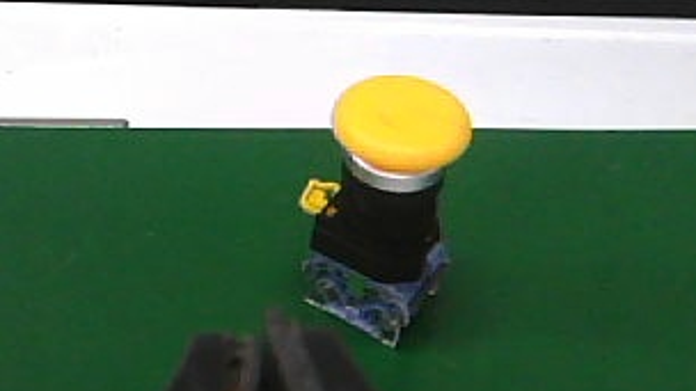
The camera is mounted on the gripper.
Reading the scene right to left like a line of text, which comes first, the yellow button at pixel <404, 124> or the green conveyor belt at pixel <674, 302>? The green conveyor belt
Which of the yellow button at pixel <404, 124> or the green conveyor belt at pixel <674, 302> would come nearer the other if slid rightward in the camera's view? The yellow button
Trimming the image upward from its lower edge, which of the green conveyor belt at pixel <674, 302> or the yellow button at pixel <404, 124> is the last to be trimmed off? The yellow button
